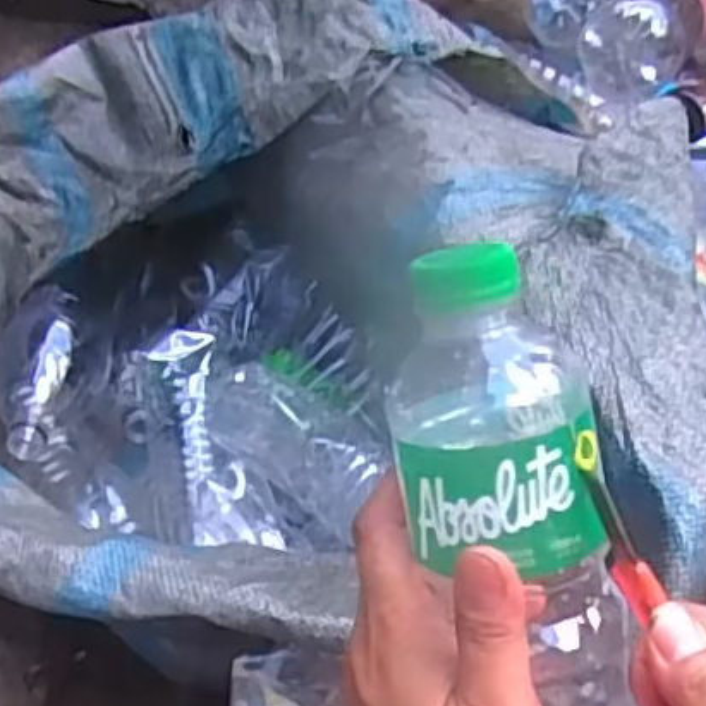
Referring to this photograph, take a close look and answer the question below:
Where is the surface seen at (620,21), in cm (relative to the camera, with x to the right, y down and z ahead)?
(23.1, -28.5, 88.0)

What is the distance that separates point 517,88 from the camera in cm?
84.5

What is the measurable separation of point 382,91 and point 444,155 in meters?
0.084

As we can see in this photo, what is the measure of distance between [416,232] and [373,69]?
14.8 centimetres

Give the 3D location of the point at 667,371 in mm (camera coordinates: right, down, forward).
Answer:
(174, 11, 551)

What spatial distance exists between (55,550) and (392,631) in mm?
342

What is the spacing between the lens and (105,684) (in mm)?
835

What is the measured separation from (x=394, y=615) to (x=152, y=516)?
57.2cm

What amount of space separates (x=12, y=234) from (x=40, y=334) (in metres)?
0.115

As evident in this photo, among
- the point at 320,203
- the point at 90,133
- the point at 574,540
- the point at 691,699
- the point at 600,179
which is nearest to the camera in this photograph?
the point at 691,699

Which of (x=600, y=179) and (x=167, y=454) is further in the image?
(x=167, y=454)

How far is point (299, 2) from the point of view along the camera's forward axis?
2.756ft

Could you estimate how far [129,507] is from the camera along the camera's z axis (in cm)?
86.7

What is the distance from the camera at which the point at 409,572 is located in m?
0.300

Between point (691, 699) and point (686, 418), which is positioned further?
point (686, 418)

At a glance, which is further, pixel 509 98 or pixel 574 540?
pixel 509 98

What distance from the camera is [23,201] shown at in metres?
0.930

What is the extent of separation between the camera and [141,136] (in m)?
0.912

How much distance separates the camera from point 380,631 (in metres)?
0.295

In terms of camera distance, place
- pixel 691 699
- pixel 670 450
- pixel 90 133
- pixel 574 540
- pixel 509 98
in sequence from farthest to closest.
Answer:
pixel 90 133
pixel 509 98
pixel 670 450
pixel 574 540
pixel 691 699

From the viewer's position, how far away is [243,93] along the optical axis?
32.99 inches

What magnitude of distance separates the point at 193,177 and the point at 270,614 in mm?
440

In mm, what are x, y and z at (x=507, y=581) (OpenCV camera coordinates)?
(41, 61, 261)
